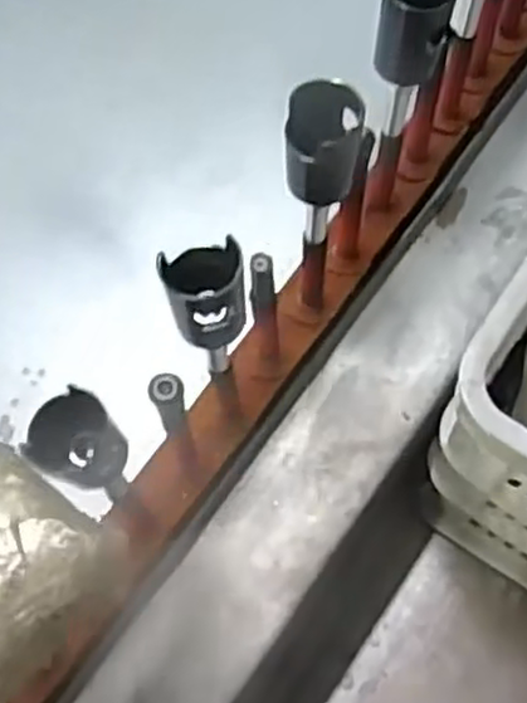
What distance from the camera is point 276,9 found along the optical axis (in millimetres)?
881

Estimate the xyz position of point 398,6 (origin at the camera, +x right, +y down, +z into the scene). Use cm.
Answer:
(8.0, -20.5, 52.7)

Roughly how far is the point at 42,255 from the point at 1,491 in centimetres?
45.6

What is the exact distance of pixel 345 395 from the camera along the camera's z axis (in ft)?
2.23

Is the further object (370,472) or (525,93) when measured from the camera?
(525,93)

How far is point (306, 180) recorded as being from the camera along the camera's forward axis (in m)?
0.51

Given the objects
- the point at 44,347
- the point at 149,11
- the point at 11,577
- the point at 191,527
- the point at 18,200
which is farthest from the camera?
the point at 149,11

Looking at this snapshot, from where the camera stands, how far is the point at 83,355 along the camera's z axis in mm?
715

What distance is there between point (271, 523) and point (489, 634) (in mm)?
293

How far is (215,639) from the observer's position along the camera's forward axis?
61.3 centimetres

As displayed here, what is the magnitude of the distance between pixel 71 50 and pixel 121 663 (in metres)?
0.58

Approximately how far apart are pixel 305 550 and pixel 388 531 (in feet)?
0.61

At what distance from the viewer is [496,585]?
2.711 feet

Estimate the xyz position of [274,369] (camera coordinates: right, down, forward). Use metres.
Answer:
(0.009, 0.014, 0.671)

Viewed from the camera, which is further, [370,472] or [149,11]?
[149,11]

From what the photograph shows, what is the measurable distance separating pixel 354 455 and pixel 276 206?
9.02 inches

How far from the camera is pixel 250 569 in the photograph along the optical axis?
0.64m

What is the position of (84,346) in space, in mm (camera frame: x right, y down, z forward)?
(-146, -4, 720)

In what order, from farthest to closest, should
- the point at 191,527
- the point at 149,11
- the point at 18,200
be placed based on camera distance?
the point at 149,11 > the point at 18,200 > the point at 191,527

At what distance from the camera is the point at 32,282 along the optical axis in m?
0.76

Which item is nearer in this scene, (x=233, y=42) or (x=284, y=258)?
(x=284, y=258)

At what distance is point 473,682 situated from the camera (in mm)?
774

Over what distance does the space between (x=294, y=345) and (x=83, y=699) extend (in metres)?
0.29
